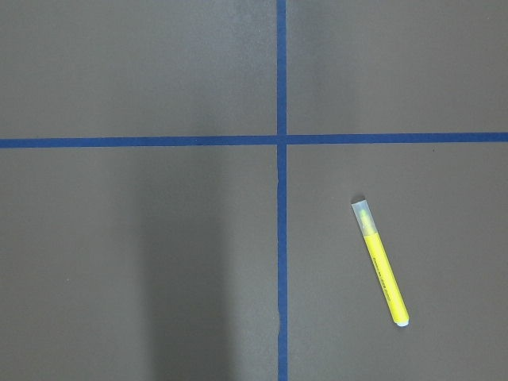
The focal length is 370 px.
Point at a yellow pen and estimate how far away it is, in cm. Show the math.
Pixel: (362, 212)
Edge pixels: (358, 201), (404, 326)
Apparent size = sqrt((404 - 358)**2 + (326 - 201)**2) = 133 px
Physical size ~ 13.5 cm
Depth = focal length * physical size / apparent size = 370 * 13.5 / 133 = 37.6 cm
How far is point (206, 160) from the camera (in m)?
0.396
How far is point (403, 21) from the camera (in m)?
0.391
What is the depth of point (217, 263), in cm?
39.3
